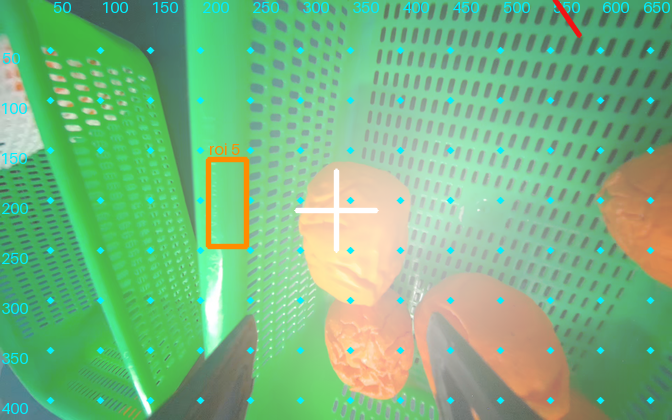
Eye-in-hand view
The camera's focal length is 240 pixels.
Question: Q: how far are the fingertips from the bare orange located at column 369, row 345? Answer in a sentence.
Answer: From the end effector fingertips to the bare orange located at column 369, row 345 it is 59 millimeters.

